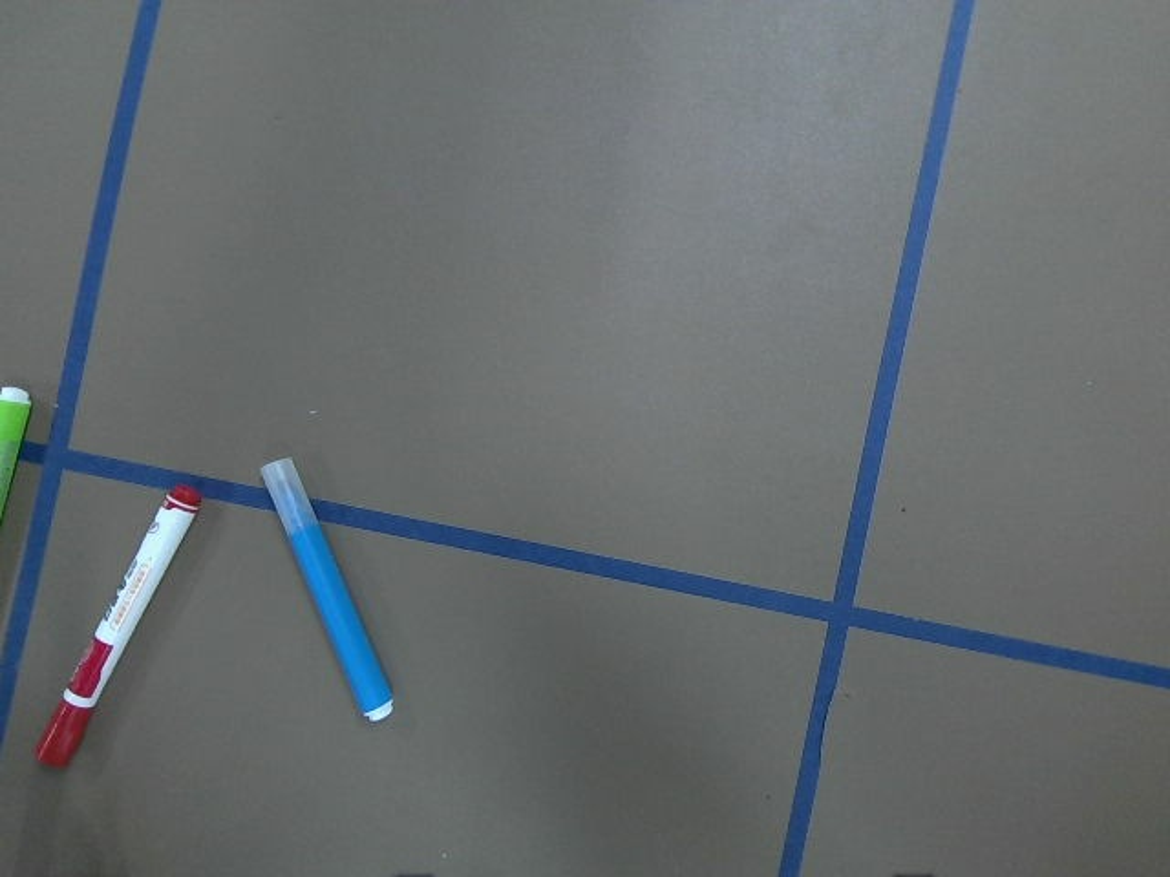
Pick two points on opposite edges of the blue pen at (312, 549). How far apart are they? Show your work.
Real size ≈ 13.3 cm
Opposite edges: (275, 460), (382, 716)
Apparent size = √((382 - 275)² + (716 - 460)²) = 277 px
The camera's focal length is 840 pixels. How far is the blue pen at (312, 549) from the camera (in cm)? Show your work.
Distance from the camera = focal length × real size / apparent size = 840 × 13.3 / 277 = 40.3 cm
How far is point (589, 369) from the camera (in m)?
0.421
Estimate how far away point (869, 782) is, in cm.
41.9
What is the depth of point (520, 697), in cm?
41.6
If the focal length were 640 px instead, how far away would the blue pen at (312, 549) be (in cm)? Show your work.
Distance from the camera = focal length × real size / apparent size = 640 × 13.3 / 277 = 30.7 cm
